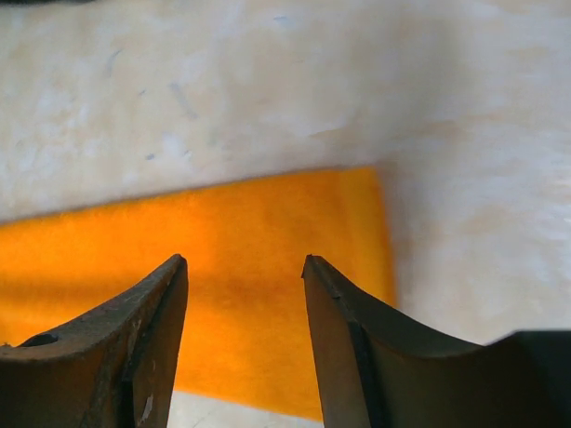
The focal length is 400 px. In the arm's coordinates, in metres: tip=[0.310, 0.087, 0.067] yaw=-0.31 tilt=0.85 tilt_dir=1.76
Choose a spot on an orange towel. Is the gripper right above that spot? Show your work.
Orange towel: pixel (10, 278)
Where the gripper would land: (300, 236)
Gap right in the image ≈ -0.241 m
Gap up in the image ≈ -0.060 m
Image right, in the arm's axes = (cos(yaw), sin(yaw)) = (cos(-0.31), sin(-0.31)) = (0.952, -0.305)
Image up, in the arm's axes = (-sin(yaw), cos(yaw)) = (0.305, 0.952)
Move = gap right * image right + gap up * image up = -0.241 * (0.952, -0.305) + (-0.060) * (0.305, 0.952) = (-0.248, 0.016) m
New position = tip + move = (0.310, 0.087) + (-0.248, 0.016) = (0.062, 0.103) m
Length of the move = sqrt((-0.248)^2 + 0.016^2) = 0.249 m
Lined up (within 0.02 m)? 0.249 >= 0.02, so no
